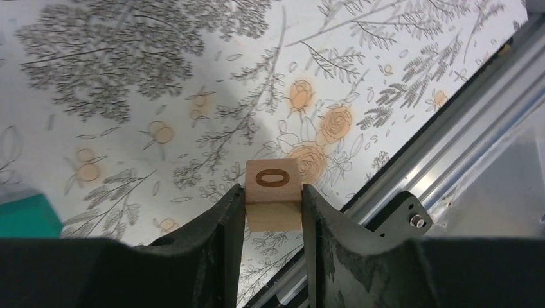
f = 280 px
<question>i need the depth for the metal rail at column 443, row 154
A rough figure will do. Reply in plain English.</question>
<answer>Close to 274 mm.</answer>
<question>How far does the camera sit from the spot at column 44, row 201? A rough figure will do. Reply in plain English.</question>
<answer>154 mm from the camera.</answer>
<question>Along the viewing direction, how far away is the spot at column 441, row 47? A rough figure will do. Reply in plain English.</question>
<answer>The depth is 219 mm.</answer>
<question>distance from camera to the spot at column 238, row 261? A rough figure will do. Reply in plain English.</question>
<answer>Approximately 124 mm.</answer>
<question>Where along the depth axis is the spot at column 15, row 278, counting from the camera? A rough figure will do. Reply in plain English.</question>
<answer>About 31 mm from the camera.</answer>
